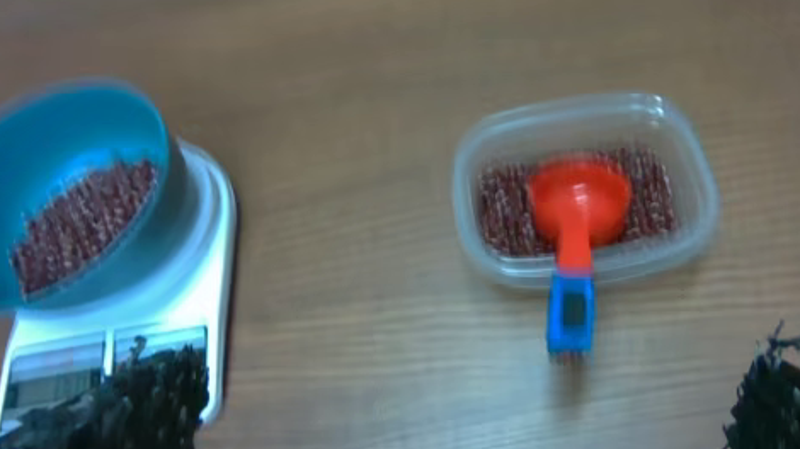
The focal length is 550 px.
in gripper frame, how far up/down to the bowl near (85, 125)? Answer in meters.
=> down 0.064 meters
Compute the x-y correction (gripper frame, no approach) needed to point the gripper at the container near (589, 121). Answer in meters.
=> right 0.075 meters, down 0.050 meters
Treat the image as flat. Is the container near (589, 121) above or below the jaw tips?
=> above
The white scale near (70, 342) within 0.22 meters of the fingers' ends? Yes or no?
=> no
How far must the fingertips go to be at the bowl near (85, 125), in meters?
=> 0.443 meters
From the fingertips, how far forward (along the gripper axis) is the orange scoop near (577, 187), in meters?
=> 0.280 meters
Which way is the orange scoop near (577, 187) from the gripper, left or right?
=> right
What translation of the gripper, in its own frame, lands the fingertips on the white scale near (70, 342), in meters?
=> left 0.287 meters, down 0.193 meters, forward 0.228 meters
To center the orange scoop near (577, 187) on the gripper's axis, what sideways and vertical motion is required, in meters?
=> right 0.069 meters, down 0.096 meters
